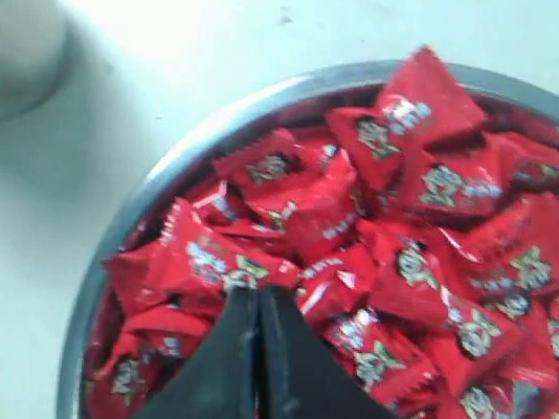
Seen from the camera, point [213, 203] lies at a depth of 18.4 cm.
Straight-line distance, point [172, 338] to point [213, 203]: 4.8 cm.
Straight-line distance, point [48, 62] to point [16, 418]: 14.1 cm.
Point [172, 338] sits 17.8 cm from the camera.
